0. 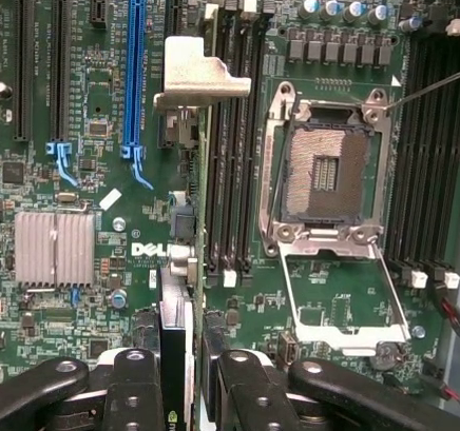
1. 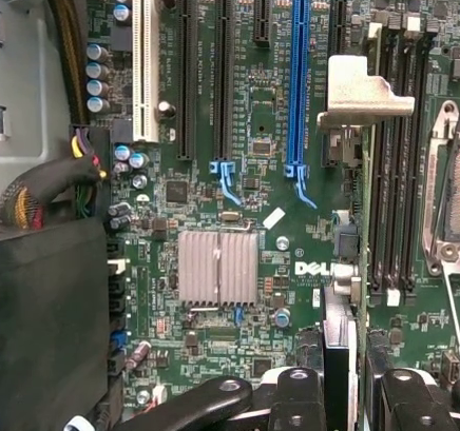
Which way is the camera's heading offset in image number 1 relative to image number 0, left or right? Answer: Left.
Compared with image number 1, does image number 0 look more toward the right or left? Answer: Right.
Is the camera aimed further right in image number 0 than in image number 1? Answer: Yes.
